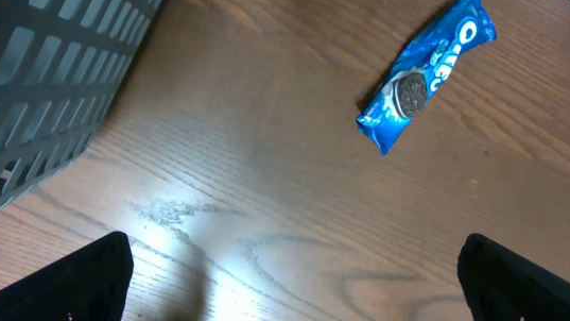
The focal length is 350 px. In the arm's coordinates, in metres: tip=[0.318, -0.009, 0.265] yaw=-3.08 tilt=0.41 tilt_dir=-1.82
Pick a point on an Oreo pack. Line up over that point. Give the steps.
Oreo pack: at (462, 30)
Going straight down, the gripper lands at: (256, 145)
Error right in the image ~ 0.199 m
Error up in the image ~ 0.119 m
Image right, in the arm's axes = (cos(yaw), sin(yaw)) = (cos(-3.08), sin(-3.08)) = (-0.998, -0.062)
Image up, in the arm's axes = (-sin(yaw), cos(yaw)) = (0.062, -0.998)
Move = error right * image right + error up * image up = 0.199 * (-0.998, -0.062) + 0.119 * (0.062, -0.998) = (-0.191, -0.131) m
New position = tip + move = (0.318, -0.009) + (-0.191, -0.131) = (0.127, -0.140) m
Length of the move = sqrt((-0.191)**2 + (-0.131)**2) = 0.232 m
Lined up already (within 0.02 m)? 0.232 >= 0.02, so no
